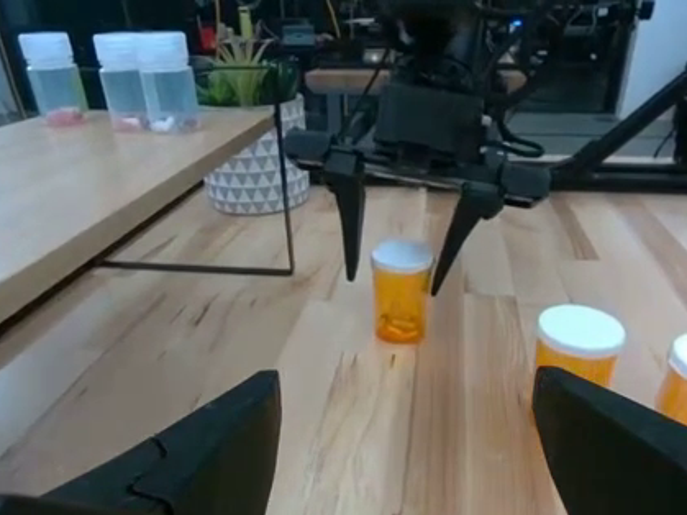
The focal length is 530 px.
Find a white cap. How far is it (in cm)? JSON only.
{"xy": [579, 330], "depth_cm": 28.3}
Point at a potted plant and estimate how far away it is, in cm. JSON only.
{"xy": [238, 82], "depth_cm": 59.0}
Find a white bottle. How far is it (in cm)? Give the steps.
Position in the image: (168, 79)
Edge pixels: (144, 85), (194, 78)
Size in the image = sqrt((194 - 144)^2 + (85 - 78)^2) = 50 px
Real size ≈ 3.3 cm
Distance = focal length * real size / size in the image = 530 * 3.3 / 50 = 35.0 cm
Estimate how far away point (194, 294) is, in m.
0.47
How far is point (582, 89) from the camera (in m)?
3.51
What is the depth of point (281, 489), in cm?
27.9
